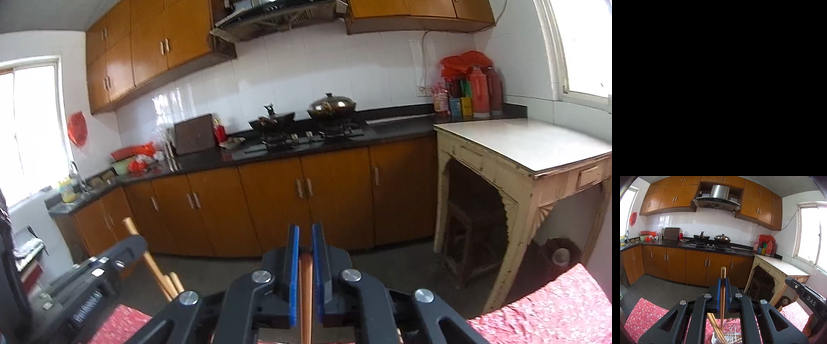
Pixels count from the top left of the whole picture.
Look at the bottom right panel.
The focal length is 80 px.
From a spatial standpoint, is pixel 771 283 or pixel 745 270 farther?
pixel 745 270

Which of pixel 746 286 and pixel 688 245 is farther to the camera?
pixel 746 286

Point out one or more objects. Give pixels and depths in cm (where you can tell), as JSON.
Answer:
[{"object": "pale side table", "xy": [781, 269], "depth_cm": 72.5}, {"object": "wire utensil basket", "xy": [732, 331]}, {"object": "red flowered cloth", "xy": [646, 315]}, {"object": "wooden chopstick", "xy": [722, 300]}]

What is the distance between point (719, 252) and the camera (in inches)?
50.04

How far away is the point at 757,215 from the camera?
4.375ft

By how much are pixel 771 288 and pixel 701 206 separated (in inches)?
83.57

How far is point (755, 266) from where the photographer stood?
126.1cm

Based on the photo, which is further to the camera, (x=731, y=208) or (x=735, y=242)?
(x=735, y=242)

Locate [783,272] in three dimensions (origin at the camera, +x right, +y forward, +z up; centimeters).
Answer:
(61.1, 64.0, -13.2)

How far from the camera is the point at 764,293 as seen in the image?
115.5 cm

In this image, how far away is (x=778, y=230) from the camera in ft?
5.283

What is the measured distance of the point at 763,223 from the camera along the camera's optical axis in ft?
4.924

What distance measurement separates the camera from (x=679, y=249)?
3.816ft

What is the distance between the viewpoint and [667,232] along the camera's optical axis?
4.803 feet

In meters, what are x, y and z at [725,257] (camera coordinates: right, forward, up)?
(0.038, 1.309, 0.048)

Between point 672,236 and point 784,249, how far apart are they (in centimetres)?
255.7

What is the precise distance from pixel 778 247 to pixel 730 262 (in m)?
1.327

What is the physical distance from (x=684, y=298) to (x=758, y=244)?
1.925 m
